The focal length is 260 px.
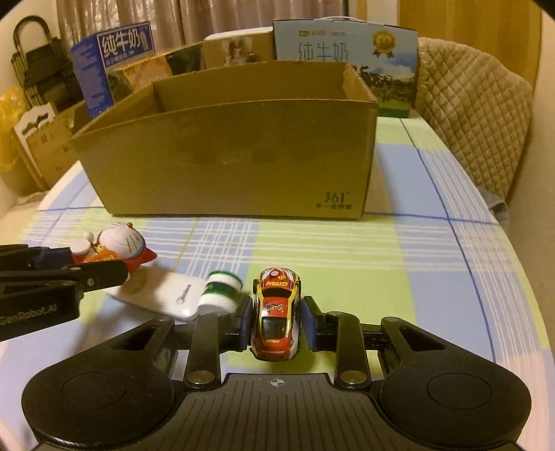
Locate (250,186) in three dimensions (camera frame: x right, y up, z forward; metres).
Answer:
(-0.026, 0.052, 0.246)

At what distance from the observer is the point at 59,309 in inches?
3.36

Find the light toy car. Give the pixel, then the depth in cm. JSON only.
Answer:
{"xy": [276, 314], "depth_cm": 12.3}

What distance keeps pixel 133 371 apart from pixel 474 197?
391mm

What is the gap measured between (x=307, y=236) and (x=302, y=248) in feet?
0.057

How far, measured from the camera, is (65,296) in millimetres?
89

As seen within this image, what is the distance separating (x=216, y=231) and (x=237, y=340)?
194 mm

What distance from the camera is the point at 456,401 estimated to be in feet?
0.133

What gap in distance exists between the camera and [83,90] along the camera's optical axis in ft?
1.282

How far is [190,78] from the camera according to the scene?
1.130 ft

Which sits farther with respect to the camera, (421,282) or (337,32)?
(337,32)

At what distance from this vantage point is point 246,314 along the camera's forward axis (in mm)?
111

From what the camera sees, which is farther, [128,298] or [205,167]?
[205,167]

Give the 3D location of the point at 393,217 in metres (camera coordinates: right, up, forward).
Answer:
(0.128, 0.025, 0.265)

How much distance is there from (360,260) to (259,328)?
0.141m

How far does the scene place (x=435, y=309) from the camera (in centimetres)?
18.5

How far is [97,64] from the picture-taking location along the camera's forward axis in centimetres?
34.6
